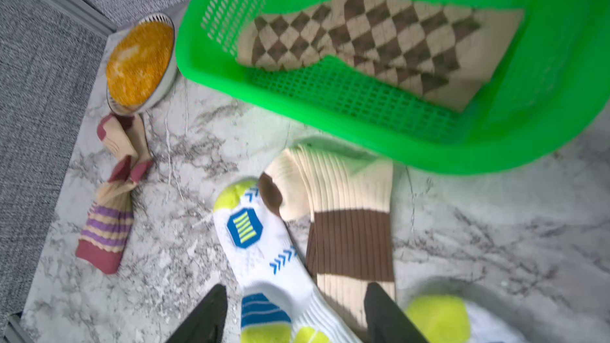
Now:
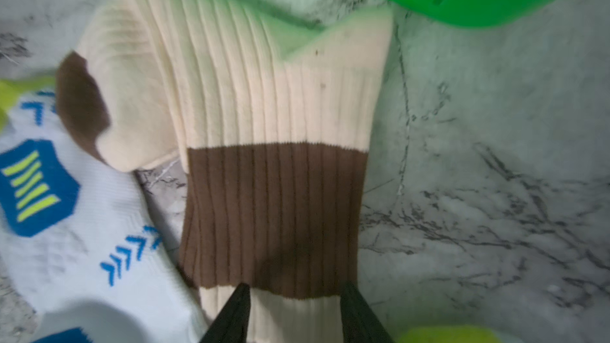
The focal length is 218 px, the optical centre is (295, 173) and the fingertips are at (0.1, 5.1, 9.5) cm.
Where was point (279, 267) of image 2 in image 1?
[353, 266]
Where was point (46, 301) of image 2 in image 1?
[245, 281]
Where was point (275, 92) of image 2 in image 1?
[347, 187]
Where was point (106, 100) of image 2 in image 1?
[281, 193]
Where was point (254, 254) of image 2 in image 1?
[341, 259]
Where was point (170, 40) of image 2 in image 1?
[306, 169]
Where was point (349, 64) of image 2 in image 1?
[377, 178]
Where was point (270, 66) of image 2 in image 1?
[346, 178]
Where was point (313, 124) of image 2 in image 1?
[365, 201]
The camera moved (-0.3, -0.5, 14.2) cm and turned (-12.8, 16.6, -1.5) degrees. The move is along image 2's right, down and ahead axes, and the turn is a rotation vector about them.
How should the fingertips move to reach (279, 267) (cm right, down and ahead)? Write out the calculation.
In image 1: (353, 266)
Lens distortion: small, but non-square pixels can throw off triangulation
Depth ≈ 10.2 cm
Right of the camera ≈ -0.8 cm
Down from the camera ≈ 4.1 cm
Offset = (right, down, depth) - fingertips = (-0.8, 4.1, 10.2) - (0.1, 5.1, 9.5) = (-0.9, -1.0, 0.7) cm
Would the fingertips close on that exact spot? maybe
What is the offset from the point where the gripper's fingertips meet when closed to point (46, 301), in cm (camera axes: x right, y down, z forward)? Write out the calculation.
In image 1: (245, 281)
Lens distortion: small
Corrected for the turn = (245, 281) rotated by (12.8, -16.6, 1.5) degrees = (177, 232)
Shift in x = 177 - 46 = 131 px
Pixels from centre = 177 - 295 = -118 px
Depth = (focal length * move right - pixels from centre * move ahead) / shift = (218 * (-0.3) - (-118) * 14.2) / 131 = (-65.4 - (-1675.6)) / 131 = 1610.2 / 131 = 12.3 cm
Right of the camera ≈ -14.0 cm
Down from the camera ≈ 6.8 cm
Offset = (right, down, depth) - fingertips = (-14.0, 6.8, 12.3) - (0.1, 5.1, 9.5) = (-14.1, 1.7, 2.8) cm
Would the fingertips close on that exact spot? no
